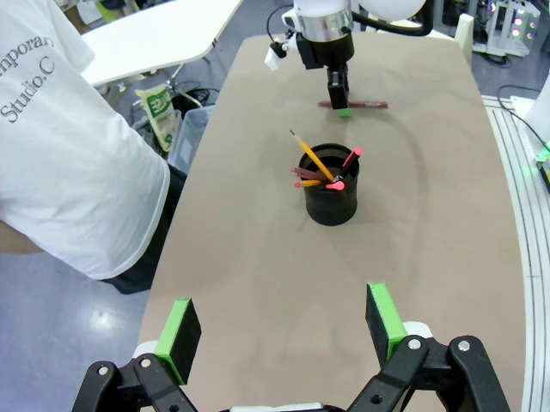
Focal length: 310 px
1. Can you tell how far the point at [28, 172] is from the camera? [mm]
about 381mm
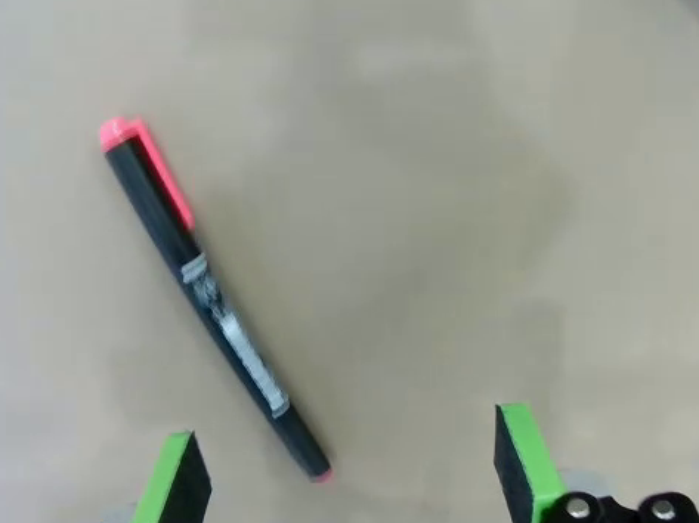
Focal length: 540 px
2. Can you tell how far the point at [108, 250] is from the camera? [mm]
about 162mm
